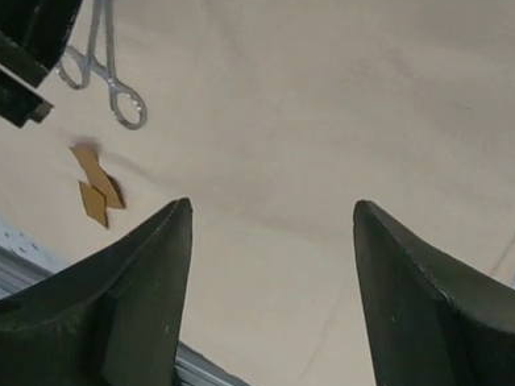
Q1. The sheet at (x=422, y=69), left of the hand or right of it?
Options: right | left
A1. right

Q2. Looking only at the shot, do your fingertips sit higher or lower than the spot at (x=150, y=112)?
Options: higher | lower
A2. lower

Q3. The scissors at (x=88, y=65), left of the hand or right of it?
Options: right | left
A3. left

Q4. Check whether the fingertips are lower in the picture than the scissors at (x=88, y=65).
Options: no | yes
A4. yes

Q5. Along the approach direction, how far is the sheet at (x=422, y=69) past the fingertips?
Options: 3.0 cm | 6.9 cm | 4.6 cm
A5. 6.9 cm

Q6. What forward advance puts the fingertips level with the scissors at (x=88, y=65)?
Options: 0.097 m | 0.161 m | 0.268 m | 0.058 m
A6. 0.161 m

